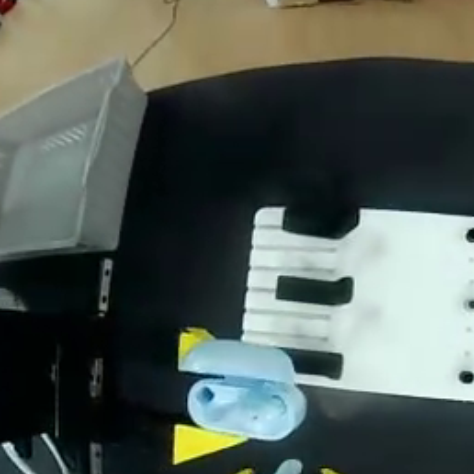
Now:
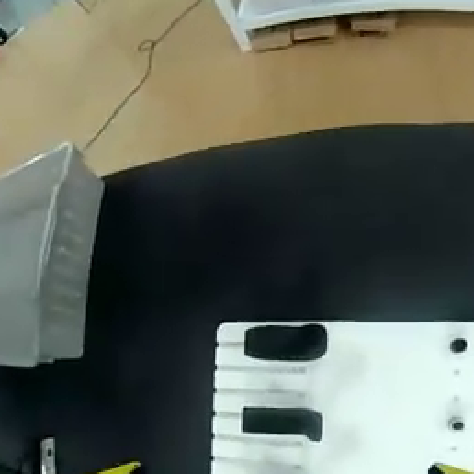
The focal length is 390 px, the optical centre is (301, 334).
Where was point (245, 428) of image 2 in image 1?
[278, 297]
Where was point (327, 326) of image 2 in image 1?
[359, 209]
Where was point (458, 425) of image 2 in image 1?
[473, 306]
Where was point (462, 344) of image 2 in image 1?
out of view
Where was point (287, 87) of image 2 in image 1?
[312, 41]
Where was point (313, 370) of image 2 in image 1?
[343, 249]
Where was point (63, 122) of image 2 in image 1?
[84, 68]
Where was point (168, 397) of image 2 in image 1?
[201, 278]
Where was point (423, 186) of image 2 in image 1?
[444, 107]
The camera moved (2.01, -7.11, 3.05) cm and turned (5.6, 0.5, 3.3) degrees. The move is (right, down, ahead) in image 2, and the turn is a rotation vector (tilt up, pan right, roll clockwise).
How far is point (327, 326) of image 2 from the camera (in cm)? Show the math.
In image 1: (359, 209)
Lens distortion: too large to triangulate
Depth by eye ≈ 30.7 cm
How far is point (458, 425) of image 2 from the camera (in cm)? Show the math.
In image 1: (473, 306)
Lens distortion: too large to triangulate
Depth by eye ≈ 26.9 cm
